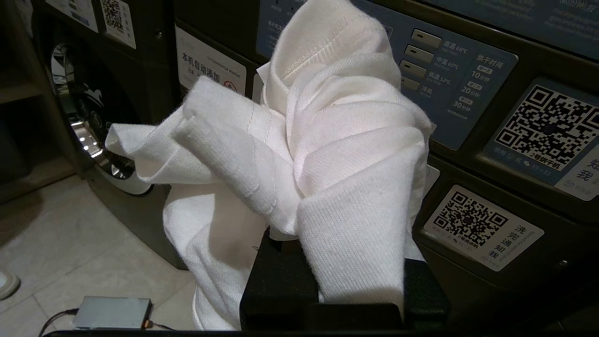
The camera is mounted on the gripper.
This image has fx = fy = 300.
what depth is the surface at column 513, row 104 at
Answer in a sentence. Its depth is about 27.7 centimeters.
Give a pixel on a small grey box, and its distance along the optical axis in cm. column 113, row 312, 102.6 centimeters
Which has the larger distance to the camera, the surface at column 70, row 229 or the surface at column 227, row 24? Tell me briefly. Farther: the surface at column 70, row 229
